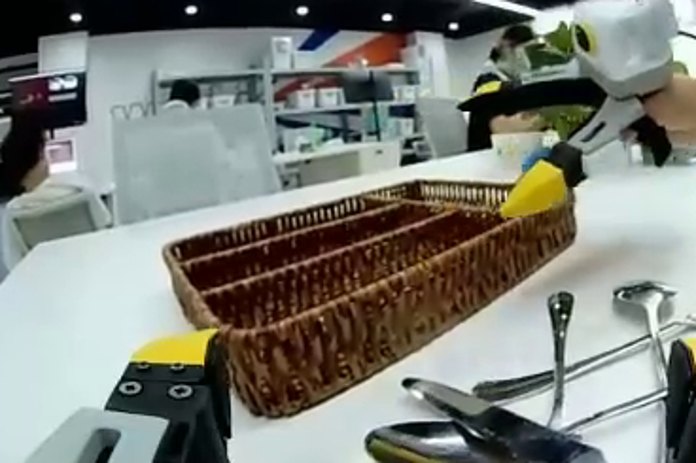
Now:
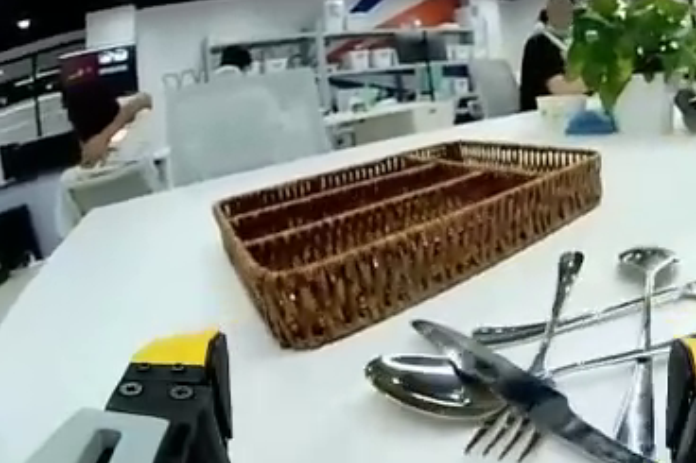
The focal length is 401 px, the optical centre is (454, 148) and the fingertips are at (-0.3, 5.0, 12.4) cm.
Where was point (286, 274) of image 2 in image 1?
[255, 333]
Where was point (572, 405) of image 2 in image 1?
[608, 459]
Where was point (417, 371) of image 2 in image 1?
[420, 439]
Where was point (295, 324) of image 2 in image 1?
[267, 387]
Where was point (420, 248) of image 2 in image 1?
[402, 296]
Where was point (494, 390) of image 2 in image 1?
[515, 452]
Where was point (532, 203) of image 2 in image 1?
[512, 242]
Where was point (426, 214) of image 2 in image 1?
[396, 259]
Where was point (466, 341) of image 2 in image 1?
[469, 398]
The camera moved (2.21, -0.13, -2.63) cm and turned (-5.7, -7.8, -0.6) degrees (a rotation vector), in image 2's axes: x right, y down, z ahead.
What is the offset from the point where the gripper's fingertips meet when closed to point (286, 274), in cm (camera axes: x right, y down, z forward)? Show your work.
Match in image 1: (255, 333)
Lens distortion: too large to triangulate
Estimated depth ≈ 19.8 cm
Right of the camera ≈ -9.2 cm
Down from the camera ≈ 6.9 cm
From the fingertips = (right, down, depth) - fingertips = (-9.2, 6.9, 19.8) - (-0.3, 5.0, 12.4) = (-8.9, 1.9, 7.4) cm
Between the fingers? no
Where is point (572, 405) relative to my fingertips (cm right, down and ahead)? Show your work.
Match in image 1: (608, 459)
Lens distortion: too large to triangulate
Estimated depth ≈ 14.3 cm
Right of the camera ≈ 5.1 cm
Down from the camera ≈ 11.2 cm
From the fingertips = (right, down, depth) - fingertips = (5.1, 11.2, 14.3) - (-0.3, 5.0, 12.4) = (5.4, 6.2, 1.9) cm
Between the fingers? no
